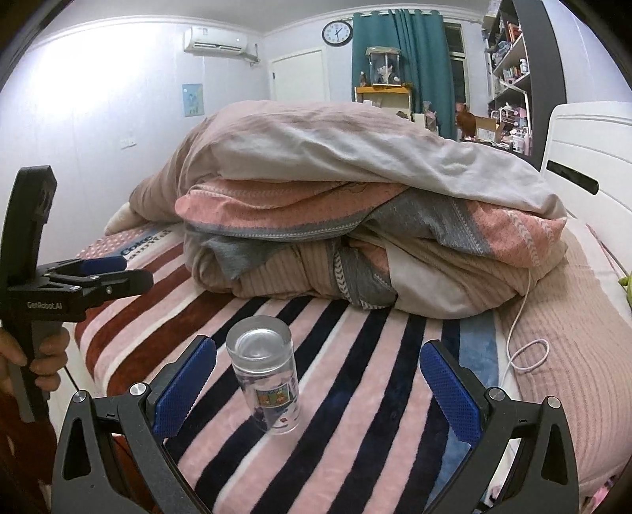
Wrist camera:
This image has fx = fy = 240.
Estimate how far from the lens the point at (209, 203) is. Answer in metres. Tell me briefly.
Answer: Relative to the camera, the point at (209, 203) sits at a depth of 0.405 m.
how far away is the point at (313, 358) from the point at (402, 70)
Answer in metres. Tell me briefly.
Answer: From the point at (402, 70) to the point at (313, 358) it is 3.007 m.
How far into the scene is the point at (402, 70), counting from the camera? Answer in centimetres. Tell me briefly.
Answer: The point at (402, 70) appears at a camera distance of 193.1 cm.
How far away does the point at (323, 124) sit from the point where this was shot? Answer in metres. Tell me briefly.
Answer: Along the camera's viewing axis, the point at (323, 124) is 0.330 m out.
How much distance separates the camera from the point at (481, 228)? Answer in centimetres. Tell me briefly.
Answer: The estimated depth of the point at (481, 228) from the camera is 28.4 cm.
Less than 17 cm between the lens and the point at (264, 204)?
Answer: no
